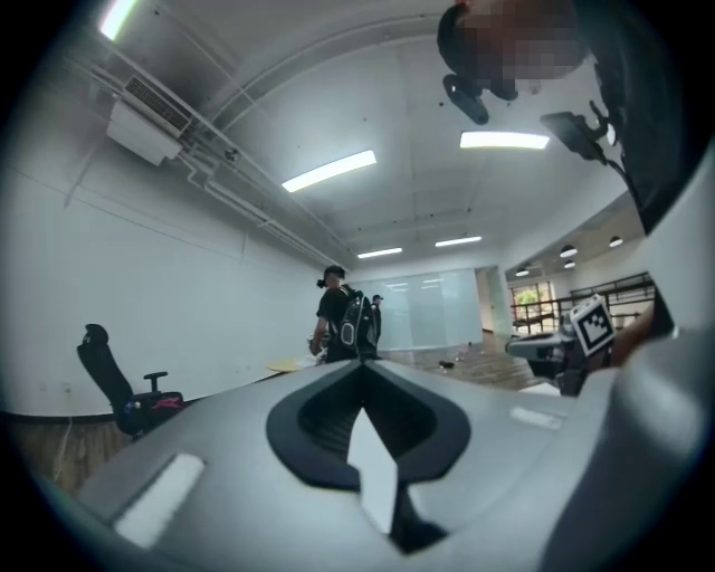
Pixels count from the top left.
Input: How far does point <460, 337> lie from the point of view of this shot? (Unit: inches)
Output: Depth: 166.7 in.
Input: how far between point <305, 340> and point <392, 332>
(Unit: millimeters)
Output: They're about 2521 mm apart.
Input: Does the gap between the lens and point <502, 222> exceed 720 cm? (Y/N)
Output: N.
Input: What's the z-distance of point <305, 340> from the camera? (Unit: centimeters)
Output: Somewhere near 365.6 cm.
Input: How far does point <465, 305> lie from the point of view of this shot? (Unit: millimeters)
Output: It's 4380 mm away.
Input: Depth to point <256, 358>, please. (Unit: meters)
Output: 2.370 m from the camera.
